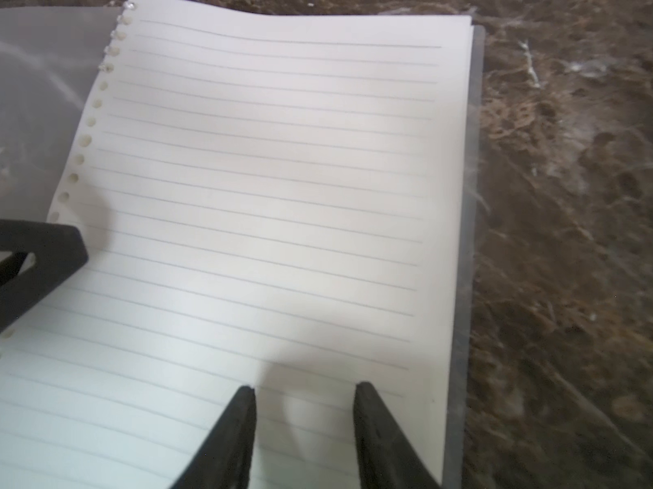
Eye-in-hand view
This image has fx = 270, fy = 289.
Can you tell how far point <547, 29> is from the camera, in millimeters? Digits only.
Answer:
138
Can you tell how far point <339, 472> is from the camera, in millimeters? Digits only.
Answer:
98
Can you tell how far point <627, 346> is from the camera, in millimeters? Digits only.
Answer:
105
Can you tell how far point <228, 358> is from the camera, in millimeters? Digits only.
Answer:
104
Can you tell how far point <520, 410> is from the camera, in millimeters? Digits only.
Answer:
102
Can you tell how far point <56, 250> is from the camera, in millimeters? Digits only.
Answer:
91
